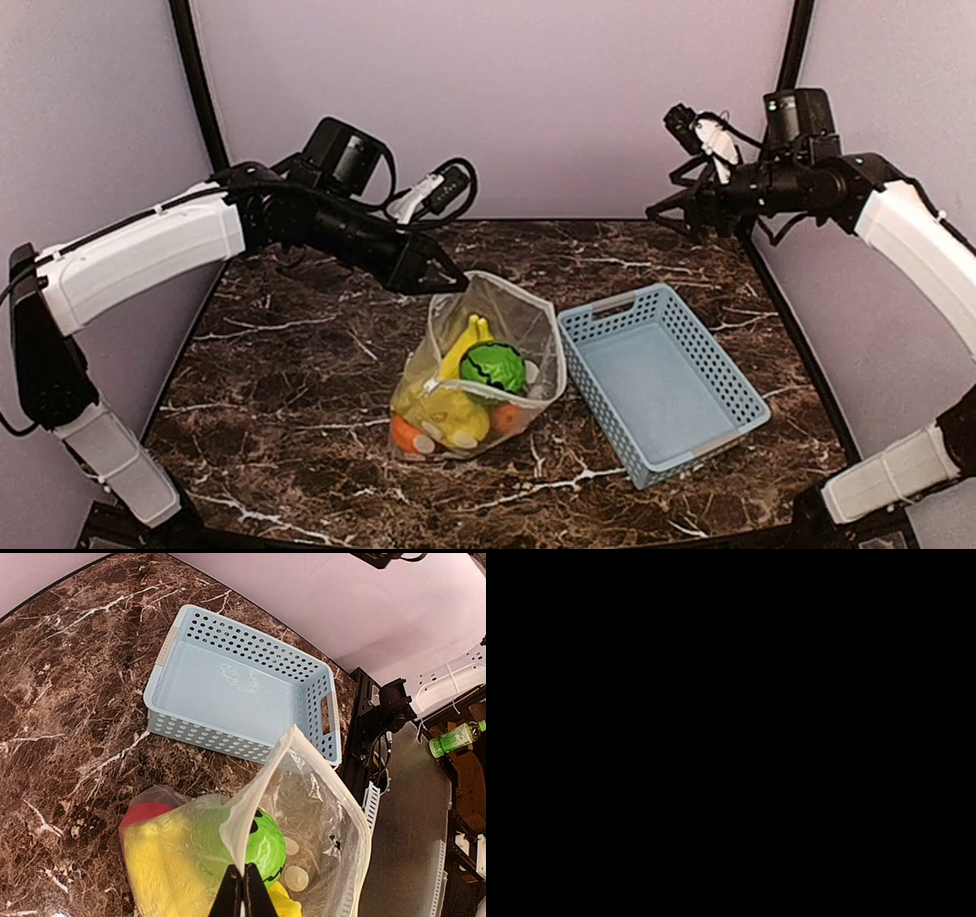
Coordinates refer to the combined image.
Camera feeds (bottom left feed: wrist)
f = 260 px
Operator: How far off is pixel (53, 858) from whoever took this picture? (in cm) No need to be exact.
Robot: ~24 centimetres.
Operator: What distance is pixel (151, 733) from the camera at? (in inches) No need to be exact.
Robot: ~14 inches.
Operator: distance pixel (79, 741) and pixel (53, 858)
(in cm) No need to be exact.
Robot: ~16 centimetres.
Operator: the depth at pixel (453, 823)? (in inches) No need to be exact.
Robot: ~24 inches.
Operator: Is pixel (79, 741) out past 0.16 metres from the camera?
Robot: Yes.
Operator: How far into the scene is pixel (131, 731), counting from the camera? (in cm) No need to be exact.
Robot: ~35 centimetres.
